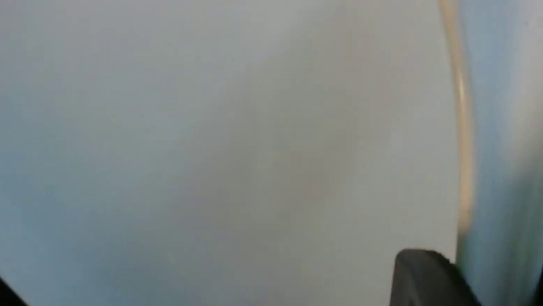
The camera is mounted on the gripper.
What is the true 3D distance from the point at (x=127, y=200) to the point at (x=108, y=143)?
Approx. 2.2 centimetres.
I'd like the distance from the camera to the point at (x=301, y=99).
Approx. 22.3 centimetres.
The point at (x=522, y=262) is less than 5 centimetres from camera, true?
No.
